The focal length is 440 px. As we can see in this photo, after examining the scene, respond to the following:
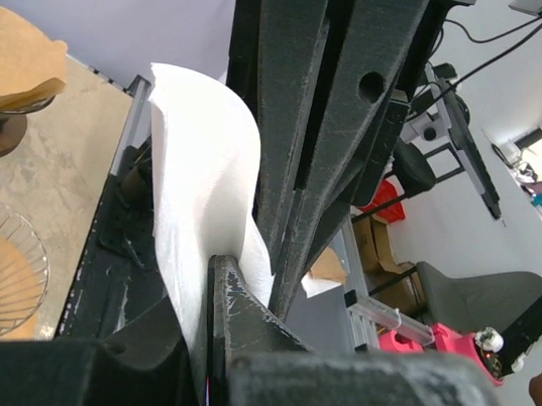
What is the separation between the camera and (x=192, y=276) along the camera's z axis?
0.097 m

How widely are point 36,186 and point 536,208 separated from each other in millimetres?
2803

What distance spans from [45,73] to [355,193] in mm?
301

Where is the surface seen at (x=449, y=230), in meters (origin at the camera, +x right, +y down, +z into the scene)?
(1.152, 0.175, 2.901)

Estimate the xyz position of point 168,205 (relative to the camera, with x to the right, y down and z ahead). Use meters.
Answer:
(-0.022, 0.000, 0.093)

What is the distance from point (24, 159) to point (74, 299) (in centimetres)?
19.7

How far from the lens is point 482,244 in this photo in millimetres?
2716

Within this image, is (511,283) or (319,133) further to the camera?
(511,283)

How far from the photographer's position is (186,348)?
8.0 cm

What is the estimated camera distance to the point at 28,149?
53.9cm

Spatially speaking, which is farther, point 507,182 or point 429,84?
point 507,182

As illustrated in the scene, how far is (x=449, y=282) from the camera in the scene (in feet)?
8.239

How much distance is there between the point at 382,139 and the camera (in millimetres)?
167

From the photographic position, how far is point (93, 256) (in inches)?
20.45

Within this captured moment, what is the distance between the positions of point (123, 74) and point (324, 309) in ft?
1.867

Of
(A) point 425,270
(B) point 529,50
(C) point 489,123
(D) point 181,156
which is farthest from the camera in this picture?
(C) point 489,123

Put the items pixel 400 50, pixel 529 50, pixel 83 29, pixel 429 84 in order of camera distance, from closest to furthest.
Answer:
pixel 400 50
pixel 83 29
pixel 429 84
pixel 529 50

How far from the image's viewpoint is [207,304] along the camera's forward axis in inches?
3.95

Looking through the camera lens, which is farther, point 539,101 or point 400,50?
point 539,101

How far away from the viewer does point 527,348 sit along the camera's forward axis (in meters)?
0.903

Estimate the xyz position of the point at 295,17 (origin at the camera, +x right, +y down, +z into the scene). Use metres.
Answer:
(0.007, -0.056, 0.129)

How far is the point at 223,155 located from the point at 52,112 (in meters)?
0.598

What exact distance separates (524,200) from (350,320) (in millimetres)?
2273
